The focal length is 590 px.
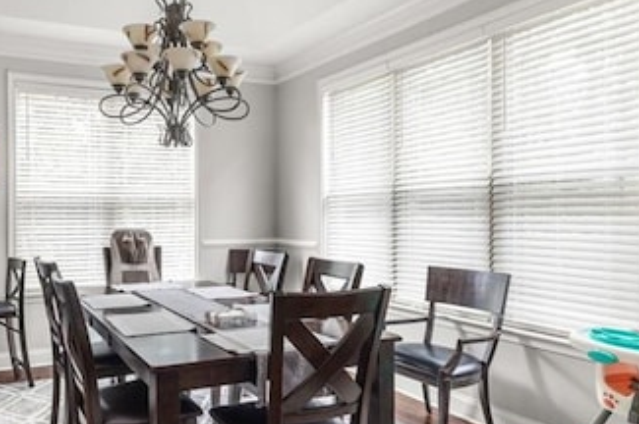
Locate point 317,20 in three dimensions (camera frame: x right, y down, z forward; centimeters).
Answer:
(-5, -141, 447)

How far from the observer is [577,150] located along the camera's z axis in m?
3.29

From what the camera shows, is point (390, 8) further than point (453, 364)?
Yes

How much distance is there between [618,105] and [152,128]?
138 inches

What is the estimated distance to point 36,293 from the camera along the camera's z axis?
4.40m

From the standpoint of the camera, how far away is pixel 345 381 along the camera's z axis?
209cm

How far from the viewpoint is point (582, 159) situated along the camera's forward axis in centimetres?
326

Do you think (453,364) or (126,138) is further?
(126,138)

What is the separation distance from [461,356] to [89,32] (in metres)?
3.47

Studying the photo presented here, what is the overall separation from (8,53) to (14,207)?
1.23 meters

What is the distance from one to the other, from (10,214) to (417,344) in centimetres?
321

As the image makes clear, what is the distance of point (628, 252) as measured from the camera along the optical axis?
307 cm

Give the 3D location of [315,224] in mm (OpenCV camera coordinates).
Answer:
(-64, 118, 5218)

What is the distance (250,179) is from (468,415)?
2.89 m

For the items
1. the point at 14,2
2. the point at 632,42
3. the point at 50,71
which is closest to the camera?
the point at 632,42

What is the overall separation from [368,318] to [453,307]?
1.95 meters

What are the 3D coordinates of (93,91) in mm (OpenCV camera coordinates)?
(-1931, -1034, 4771)

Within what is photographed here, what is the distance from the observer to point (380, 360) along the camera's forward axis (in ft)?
7.78

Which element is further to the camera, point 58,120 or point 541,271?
point 58,120

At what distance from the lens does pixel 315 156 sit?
522 cm

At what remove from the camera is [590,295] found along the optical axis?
3209 mm

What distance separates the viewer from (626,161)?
10.2 ft

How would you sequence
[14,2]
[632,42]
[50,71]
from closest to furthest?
[632,42]
[14,2]
[50,71]
